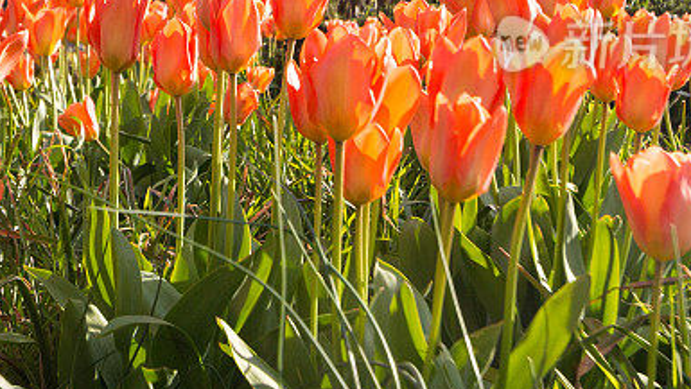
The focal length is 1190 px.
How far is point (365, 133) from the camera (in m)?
0.641
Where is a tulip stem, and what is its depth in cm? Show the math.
Pixel: (517, 251)
Opposite edges: (501, 364), (535, 144)
Apparent size = sqrt((535 - 501)^2 + (364 - 144)^2) = 223 px
True size ≈ 11.7 cm
Depth = focal length * true size / apparent size = 1190 * 11.7 / 223 = 62.4 cm
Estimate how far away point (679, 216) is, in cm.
60.2
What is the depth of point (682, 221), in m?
0.601
